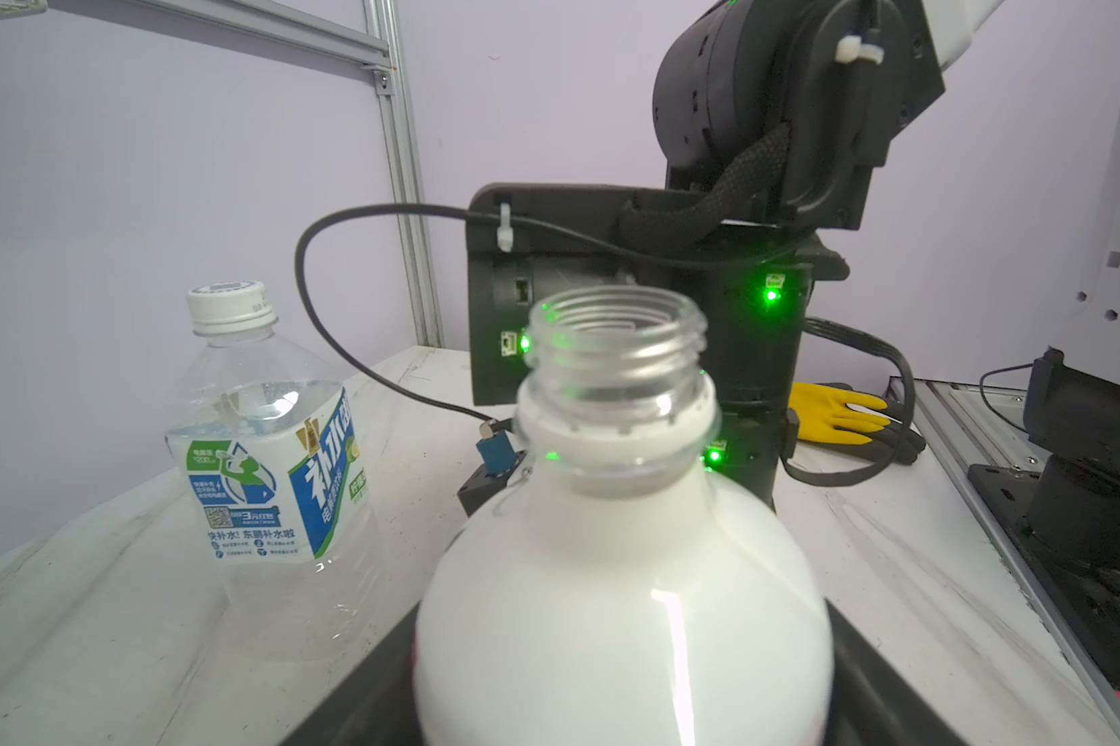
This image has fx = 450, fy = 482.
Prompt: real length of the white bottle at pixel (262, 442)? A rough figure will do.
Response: 206 millimetres

